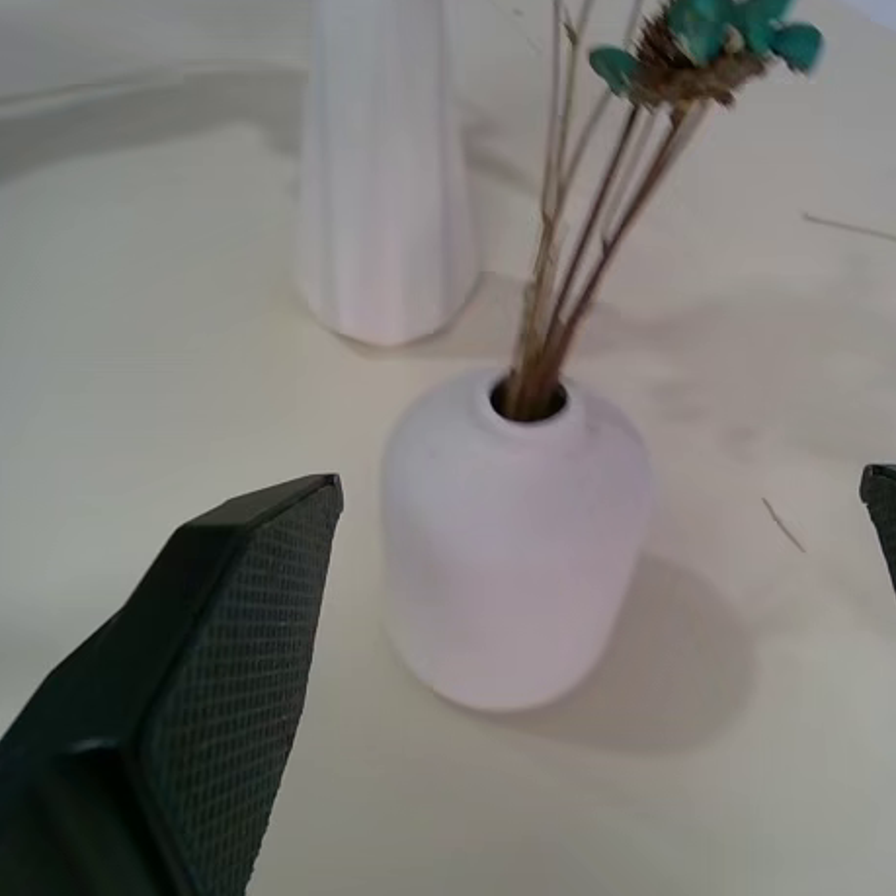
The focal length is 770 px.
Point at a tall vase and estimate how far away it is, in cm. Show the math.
Location: (387, 252)
Endpoints: (303, 152), (461, 152)
Size in pixels = 461 - 303 = 158 px
Physical size: about 6.1 cm
Distance from the camera = focal length * physical size / size in pixels = 770 * 6.1 / 158 = 29.7 cm
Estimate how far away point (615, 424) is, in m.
0.198
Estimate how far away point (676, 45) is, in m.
0.148
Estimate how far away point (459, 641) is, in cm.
19.4
